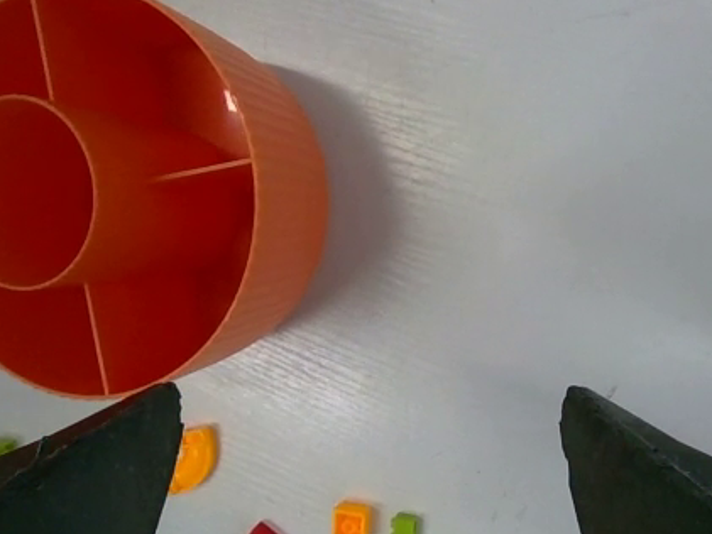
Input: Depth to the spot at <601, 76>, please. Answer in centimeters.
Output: About 27.4 cm
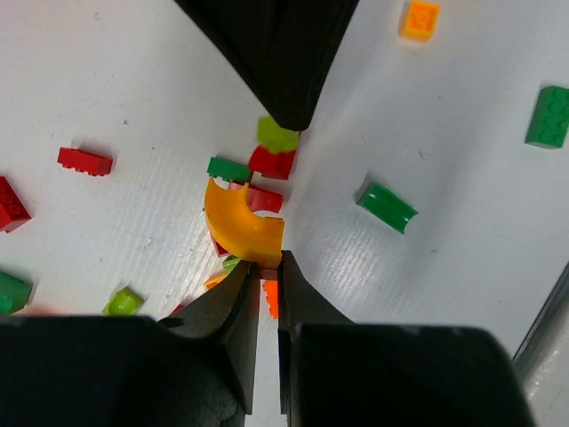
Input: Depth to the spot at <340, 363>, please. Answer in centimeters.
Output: About 3.1 cm
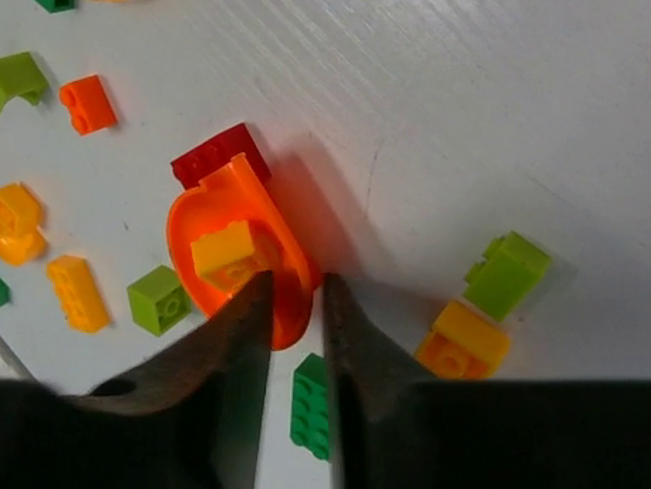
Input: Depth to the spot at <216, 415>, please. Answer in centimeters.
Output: About 7.9 cm
